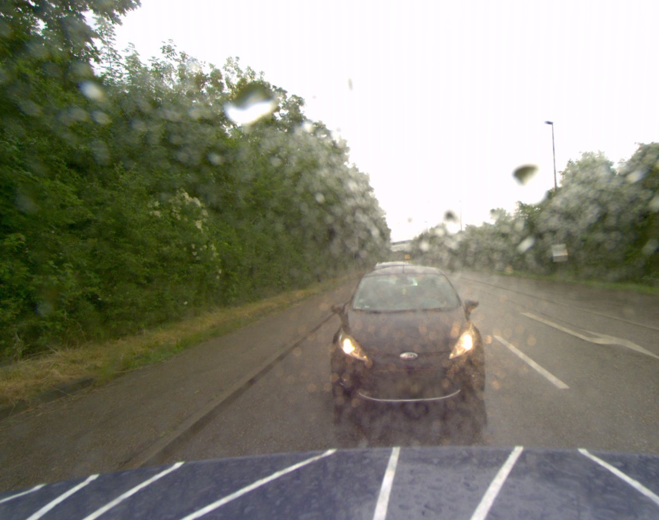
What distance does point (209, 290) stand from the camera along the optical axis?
11002mm

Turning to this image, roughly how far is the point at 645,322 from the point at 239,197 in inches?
474

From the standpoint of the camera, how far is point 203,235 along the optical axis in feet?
33.8

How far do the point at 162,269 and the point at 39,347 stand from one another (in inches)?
119

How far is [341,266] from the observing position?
103 ft

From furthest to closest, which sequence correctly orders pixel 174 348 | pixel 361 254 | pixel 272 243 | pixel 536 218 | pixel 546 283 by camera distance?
pixel 361 254
pixel 536 218
pixel 546 283
pixel 272 243
pixel 174 348

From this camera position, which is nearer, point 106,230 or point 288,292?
point 106,230

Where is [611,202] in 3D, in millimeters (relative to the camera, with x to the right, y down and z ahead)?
(14321, -2965, 16068)

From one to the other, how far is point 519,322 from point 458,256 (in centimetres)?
5193

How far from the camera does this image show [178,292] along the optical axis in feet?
31.3

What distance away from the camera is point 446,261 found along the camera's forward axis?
7226cm

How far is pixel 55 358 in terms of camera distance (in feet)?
21.3

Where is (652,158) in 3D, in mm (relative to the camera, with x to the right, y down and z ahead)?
(16435, -5238, 15790)

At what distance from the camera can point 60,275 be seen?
22.5ft

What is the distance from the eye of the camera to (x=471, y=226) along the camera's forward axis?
58.7 m

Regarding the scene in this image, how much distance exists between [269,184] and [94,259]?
11.3 m

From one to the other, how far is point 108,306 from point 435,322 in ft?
19.7

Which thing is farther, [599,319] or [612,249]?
[612,249]

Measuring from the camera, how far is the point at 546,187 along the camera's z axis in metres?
27.0

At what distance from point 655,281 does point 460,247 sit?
46512mm

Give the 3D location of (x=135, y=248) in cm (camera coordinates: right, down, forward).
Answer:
(-387, -23, 843)

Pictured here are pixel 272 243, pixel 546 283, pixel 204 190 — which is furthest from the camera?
pixel 546 283

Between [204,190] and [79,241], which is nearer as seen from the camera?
[79,241]
